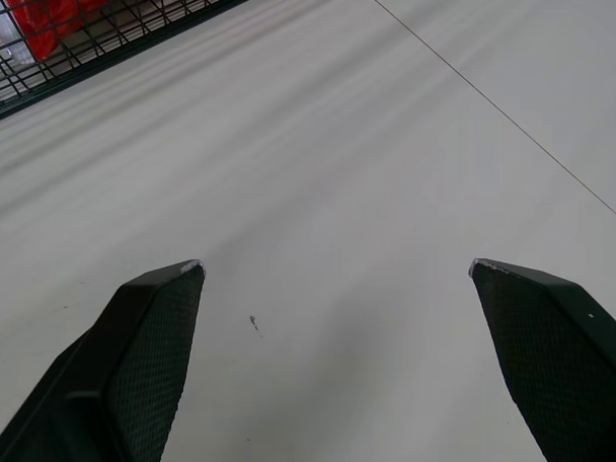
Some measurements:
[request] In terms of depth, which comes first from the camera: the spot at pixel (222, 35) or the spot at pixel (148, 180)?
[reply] the spot at pixel (148, 180)
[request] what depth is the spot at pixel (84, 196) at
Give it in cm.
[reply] 20.4 centimetres
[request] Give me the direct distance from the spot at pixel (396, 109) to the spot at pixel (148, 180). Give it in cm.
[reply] 16.1 centimetres
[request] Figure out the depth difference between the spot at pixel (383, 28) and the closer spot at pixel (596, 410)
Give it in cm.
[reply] 23.6 centimetres
